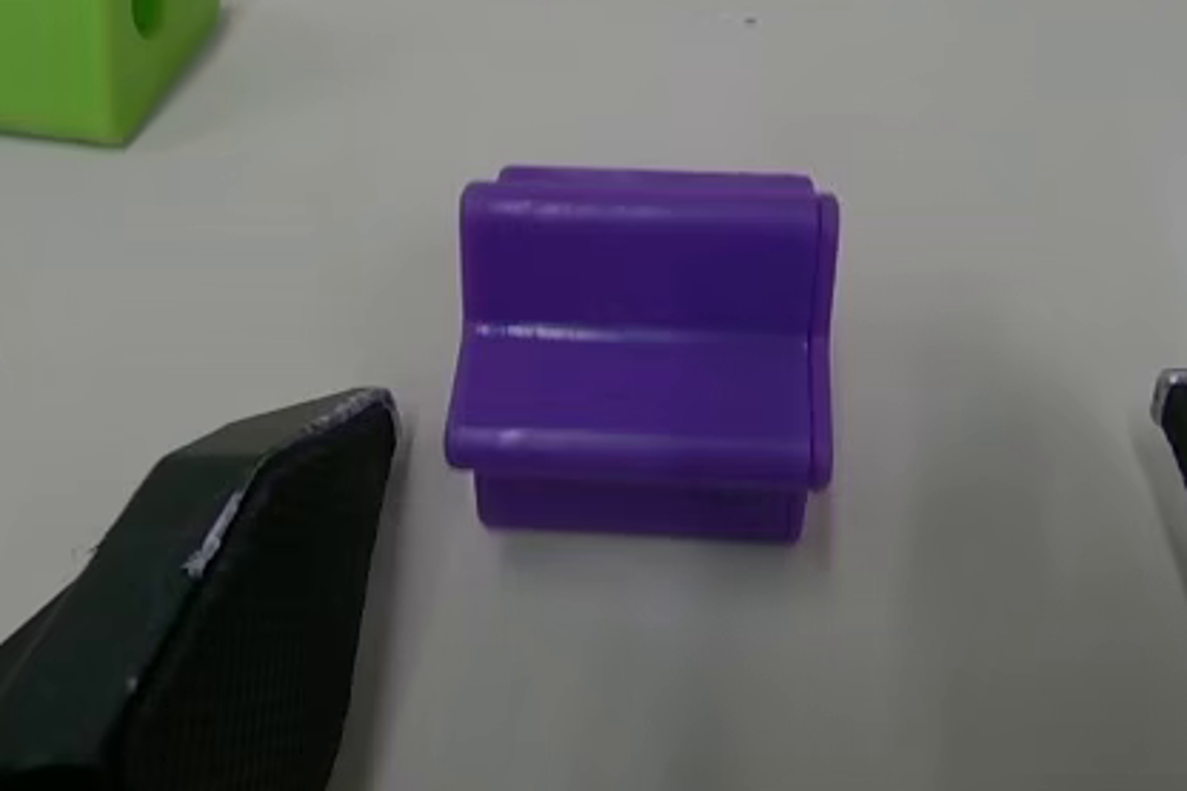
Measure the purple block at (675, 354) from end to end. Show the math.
Actual span ≈ 3.2 cm
Opposite edges: (460, 349), (828, 359)
Span in the image = sqrt((828 - 460)^2 + (359 - 349)^2) = 368 px
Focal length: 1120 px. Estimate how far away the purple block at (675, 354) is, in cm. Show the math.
Depth = focal length * actual span / span in the image = 1120 * 3.2 / 368 = 9.7 cm
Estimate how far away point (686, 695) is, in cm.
9.3
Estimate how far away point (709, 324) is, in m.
0.10
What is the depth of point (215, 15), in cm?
15.3
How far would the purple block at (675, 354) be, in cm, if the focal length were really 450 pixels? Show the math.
Depth = focal length * actual span / span in the image = 450 * 3.2 / 368 = 3.9 cm
